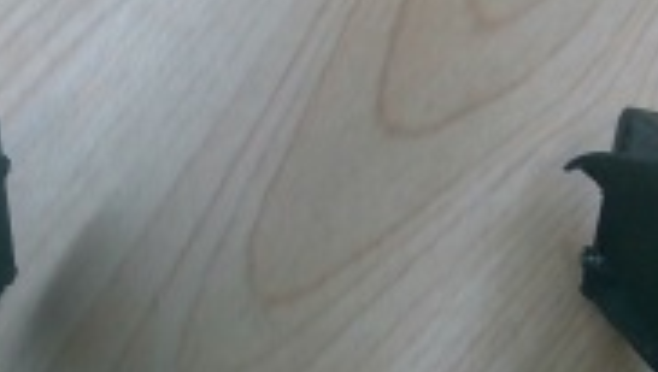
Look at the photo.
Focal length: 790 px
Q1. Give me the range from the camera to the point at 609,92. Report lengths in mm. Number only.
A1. 116

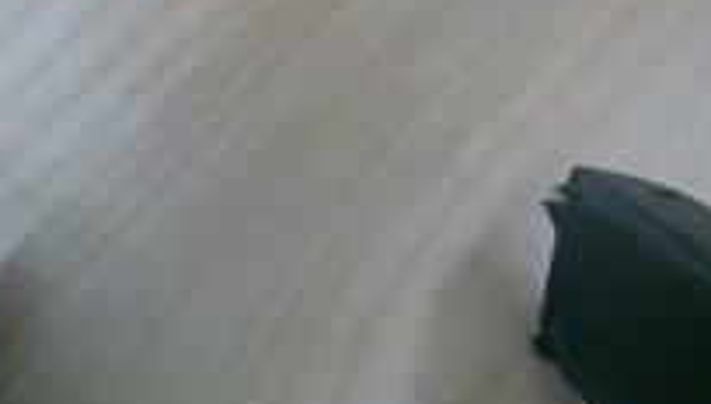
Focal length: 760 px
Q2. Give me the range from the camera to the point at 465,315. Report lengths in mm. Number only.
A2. 107

